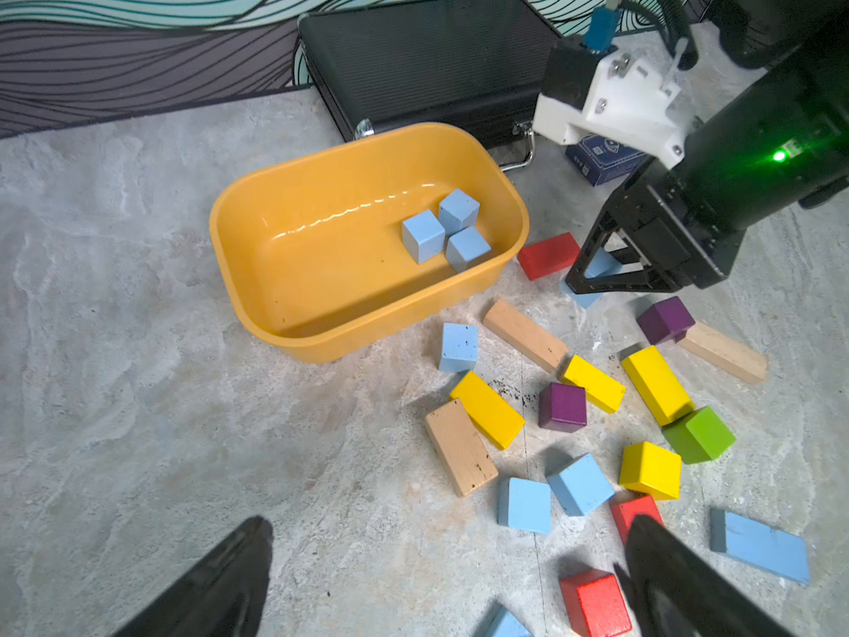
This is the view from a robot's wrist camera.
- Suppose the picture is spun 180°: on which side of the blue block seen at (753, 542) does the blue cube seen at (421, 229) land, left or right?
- Right
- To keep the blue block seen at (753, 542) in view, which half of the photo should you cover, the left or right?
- Left
